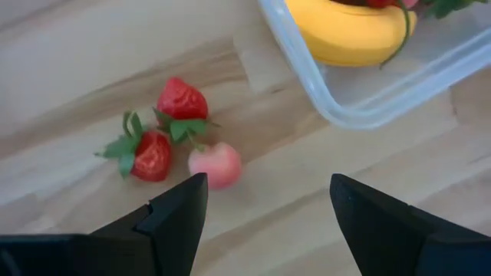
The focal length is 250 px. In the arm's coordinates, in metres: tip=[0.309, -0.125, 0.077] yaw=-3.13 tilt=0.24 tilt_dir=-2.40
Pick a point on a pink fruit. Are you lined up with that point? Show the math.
Pink fruit: pixel (215, 164)
Spot straight below the gripper: (243, 147)
Error right in the image ~ -0.022 m
Error up in the image ~ -0.005 m
Image right, in the arm's axes = (cos(yaw), sin(yaw)) = (cos(-3.13), sin(-3.13)) = (-1.000, -0.012)
Image up, in the arm's axes = (-sin(yaw), cos(yaw)) = (0.012, -1.000)
Move = error right * image right + error up * image up = -0.022 * (-1.000, -0.012) + (-0.005) * (0.012, -1.000) = (0.022, 0.005) m
Goal = tip + move = (0.309, -0.125) + (0.022, 0.005) = (0.331, -0.120) m
Distance to move = sqrt(0.022**2 + 0.005**2) = 0.023 m
Lined up (within 0.02 m)? 0.023 >= 0.02, so no
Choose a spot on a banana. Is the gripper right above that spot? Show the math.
Banana: pixel (349, 31)
Spot straight below the gripper: (243, 147)
Error right in the image ~ 0.064 m
Error up in the image ~ 0.077 m
Image right, in the arm's axes = (cos(yaw), sin(yaw)) = (cos(-3.13), sin(-3.13)) = (-1.000, -0.012)
Image up, in the arm's axes = (-sin(yaw), cos(yaw)) = (0.012, -1.000)
Move = error right * image right + error up * image up = 0.064 * (-1.000, -0.012) + 0.077 * (0.012, -1.000) = (-0.063, -0.078) m
Goal = tip + move = (0.309, -0.125) + (-0.063, -0.078) = (0.246, -0.203) m
Distance to move = sqrt((-0.063)**2 + (-0.078)**2) = 0.100 m
Lined up (within 0.02 m)? 0.100 >= 0.02, so no
